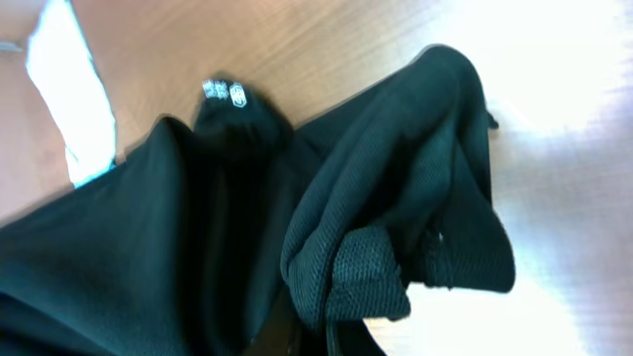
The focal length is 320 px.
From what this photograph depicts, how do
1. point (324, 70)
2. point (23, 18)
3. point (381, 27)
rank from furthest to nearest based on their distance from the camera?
point (23, 18) → point (324, 70) → point (381, 27)

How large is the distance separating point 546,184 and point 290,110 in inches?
9.83

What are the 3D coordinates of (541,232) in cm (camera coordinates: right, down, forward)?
(18.0, 4.5, 25.1)

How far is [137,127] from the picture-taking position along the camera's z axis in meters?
0.526

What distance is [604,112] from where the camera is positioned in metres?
0.221

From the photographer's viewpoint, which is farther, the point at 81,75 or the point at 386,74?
the point at 81,75

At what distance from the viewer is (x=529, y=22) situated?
23.6 centimetres

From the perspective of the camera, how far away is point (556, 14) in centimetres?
22.8

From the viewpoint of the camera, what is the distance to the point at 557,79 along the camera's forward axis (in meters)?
0.233

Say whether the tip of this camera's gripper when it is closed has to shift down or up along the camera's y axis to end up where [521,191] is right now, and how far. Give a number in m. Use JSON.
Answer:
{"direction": "up", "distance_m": 0.023}

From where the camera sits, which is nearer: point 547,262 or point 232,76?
point 547,262

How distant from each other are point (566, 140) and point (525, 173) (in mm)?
35

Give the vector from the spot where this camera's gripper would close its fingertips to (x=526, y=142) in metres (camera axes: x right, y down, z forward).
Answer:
(0.166, -0.061, 0.153)

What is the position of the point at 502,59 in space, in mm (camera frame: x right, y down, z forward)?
(148, -91, 248)

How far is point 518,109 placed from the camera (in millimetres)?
247

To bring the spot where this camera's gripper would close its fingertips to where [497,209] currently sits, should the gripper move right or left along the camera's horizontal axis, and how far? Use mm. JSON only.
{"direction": "right", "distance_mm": 153}

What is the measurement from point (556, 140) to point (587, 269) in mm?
99

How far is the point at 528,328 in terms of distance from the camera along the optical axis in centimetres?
26.4

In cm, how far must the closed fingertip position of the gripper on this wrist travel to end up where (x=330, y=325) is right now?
3.2

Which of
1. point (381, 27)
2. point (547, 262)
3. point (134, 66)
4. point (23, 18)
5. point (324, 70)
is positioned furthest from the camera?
point (23, 18)

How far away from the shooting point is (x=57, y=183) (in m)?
0.733

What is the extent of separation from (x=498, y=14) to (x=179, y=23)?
0.391 m

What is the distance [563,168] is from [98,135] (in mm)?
686

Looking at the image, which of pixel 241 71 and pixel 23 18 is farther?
pixel 23 18

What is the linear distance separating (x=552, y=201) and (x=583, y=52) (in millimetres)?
108

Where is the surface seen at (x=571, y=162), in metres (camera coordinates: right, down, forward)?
(0.190, -0.010, 0.235)

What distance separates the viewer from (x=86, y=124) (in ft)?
1.983
